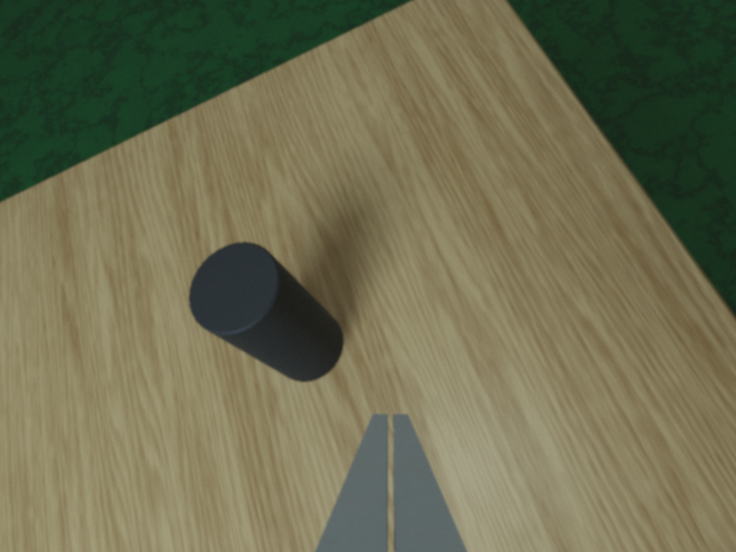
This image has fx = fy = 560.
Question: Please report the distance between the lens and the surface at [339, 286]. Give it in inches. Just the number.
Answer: 12.2

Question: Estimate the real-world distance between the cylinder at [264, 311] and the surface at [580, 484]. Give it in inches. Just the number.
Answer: 6.1

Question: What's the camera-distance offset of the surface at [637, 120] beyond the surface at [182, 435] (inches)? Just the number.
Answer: 28.1

